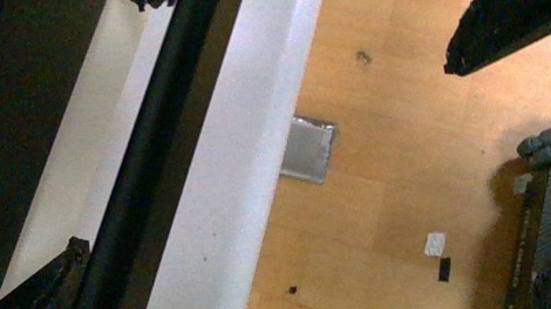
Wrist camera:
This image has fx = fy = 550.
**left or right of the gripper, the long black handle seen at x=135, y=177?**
left

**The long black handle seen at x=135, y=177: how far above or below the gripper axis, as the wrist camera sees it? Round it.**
2 cm up

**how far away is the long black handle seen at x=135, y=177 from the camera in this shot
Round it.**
9 cm

